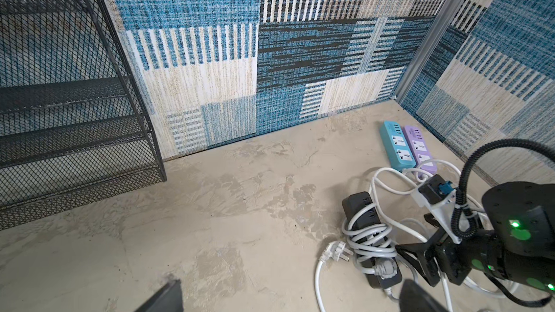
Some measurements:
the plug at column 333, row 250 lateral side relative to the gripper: Right.
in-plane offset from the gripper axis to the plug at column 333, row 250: 8 cm to the right and 23 cm down.
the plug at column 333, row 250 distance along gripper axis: 24 cm.
